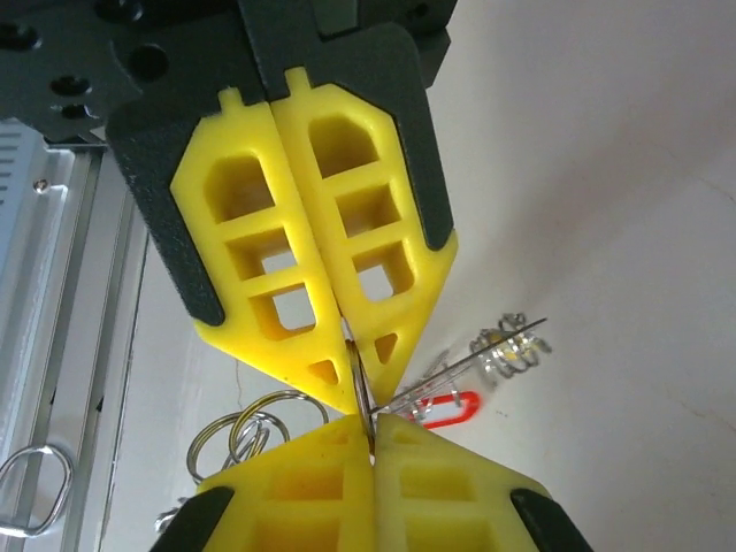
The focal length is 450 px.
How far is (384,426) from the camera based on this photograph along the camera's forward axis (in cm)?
8.4

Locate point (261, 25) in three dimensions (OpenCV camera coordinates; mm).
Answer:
(-17, -41, 73)

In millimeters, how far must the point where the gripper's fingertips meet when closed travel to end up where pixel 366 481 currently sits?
29

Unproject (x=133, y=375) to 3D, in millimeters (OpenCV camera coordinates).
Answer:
(-142, 61, 275)

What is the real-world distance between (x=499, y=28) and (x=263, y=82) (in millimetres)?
359

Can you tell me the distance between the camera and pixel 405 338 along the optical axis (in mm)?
90

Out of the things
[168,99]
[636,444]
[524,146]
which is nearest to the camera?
[168,99]

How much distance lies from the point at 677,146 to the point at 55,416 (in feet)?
1.498

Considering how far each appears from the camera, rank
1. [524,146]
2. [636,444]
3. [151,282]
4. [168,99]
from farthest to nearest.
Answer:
1. [524,146]
2. [151,282]
3. [636,444]
4. [168,99]

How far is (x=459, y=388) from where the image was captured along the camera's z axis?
0.274 meters

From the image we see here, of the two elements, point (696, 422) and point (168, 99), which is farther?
point (696, 422)

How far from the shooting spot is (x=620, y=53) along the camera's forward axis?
0.357 m

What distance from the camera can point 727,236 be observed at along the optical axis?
0.307 meters

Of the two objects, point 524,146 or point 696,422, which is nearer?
point 696,422

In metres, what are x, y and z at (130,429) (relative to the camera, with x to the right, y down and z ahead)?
(-0.139, 0.091, 0.264)

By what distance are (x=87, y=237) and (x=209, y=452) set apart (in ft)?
0.548

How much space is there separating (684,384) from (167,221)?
31.4 cm

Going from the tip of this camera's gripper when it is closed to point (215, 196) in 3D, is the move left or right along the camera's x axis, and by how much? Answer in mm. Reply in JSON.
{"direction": "left", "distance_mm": 28}

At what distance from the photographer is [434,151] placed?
83mm

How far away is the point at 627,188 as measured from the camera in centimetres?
31.9

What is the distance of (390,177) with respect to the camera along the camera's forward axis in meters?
0.082

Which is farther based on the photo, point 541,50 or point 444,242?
point 541,50

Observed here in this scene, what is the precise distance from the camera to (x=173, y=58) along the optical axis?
0.074 metres

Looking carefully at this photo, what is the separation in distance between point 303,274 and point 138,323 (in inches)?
9.61

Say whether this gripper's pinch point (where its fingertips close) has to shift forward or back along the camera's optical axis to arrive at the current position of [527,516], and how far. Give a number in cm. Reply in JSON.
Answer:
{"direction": "back", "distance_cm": 3.7}

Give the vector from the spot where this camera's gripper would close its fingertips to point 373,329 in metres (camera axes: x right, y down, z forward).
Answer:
(0.000, -0.023, -0.006)

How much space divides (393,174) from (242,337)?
0.134 feet
